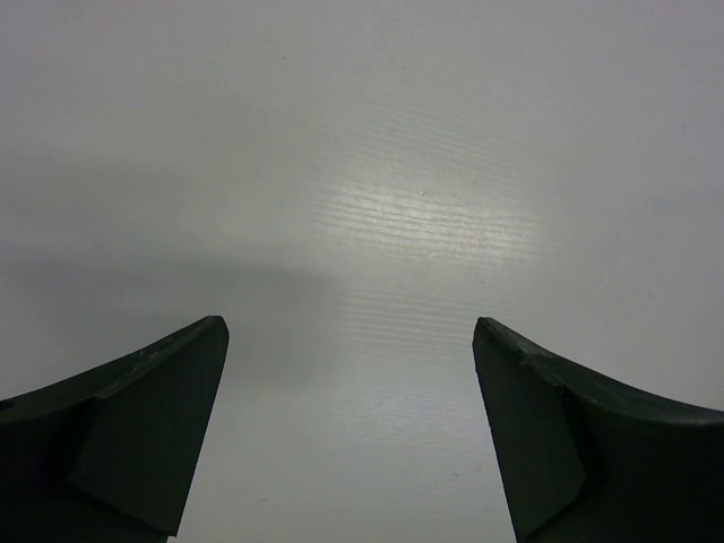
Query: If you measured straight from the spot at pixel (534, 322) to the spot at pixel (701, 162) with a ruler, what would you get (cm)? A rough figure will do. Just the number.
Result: 17
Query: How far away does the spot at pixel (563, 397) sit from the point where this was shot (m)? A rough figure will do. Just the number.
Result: 0.08
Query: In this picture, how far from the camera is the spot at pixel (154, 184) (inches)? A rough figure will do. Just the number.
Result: 10
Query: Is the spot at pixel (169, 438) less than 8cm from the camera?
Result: no
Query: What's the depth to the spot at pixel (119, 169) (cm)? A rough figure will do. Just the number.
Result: 24
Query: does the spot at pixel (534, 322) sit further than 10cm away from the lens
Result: yes
